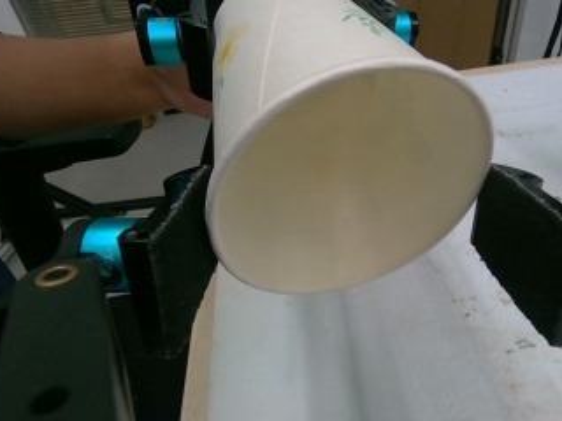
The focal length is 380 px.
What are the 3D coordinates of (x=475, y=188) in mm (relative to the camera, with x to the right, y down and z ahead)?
(51, -6, 95)

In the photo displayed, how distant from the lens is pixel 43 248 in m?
0.48

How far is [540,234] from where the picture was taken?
78mm

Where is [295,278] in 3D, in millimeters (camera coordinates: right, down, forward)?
(4, 18, 101)

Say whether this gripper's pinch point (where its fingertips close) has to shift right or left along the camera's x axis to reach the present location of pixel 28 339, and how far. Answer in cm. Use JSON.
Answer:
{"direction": "left", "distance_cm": 5.5}

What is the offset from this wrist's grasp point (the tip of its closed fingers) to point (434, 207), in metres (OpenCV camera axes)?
(0.022, -0.007, -0.012)

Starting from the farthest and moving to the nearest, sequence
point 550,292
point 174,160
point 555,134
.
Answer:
point 174,160 → point 555,134 → point 550,292

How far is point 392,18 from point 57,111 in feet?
1.02

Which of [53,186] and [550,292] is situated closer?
[550,292]

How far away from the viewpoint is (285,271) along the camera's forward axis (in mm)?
100

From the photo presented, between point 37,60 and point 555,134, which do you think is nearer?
point 37,60

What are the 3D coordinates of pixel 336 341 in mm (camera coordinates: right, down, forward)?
(30, 71, 206)

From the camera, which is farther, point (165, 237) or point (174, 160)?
point (174, 160)

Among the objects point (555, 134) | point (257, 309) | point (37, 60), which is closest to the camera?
point (257, 309)

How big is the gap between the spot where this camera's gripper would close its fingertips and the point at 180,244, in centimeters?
5.0

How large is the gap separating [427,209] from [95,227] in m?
0.08

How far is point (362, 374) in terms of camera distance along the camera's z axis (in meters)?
0.19

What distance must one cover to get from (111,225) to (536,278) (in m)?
0.10

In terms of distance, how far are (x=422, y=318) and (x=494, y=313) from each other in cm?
4.0

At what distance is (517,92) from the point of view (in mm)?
448

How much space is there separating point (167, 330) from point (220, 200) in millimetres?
29

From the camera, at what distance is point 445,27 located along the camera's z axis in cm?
177.9

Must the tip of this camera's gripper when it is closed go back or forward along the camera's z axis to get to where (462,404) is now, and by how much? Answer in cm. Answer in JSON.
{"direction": "forward", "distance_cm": 5.5}

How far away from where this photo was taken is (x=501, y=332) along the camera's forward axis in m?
0.19

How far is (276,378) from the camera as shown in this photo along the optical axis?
0.638 ft

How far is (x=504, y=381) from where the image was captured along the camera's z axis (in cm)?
17.1

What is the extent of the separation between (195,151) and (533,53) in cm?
180.3
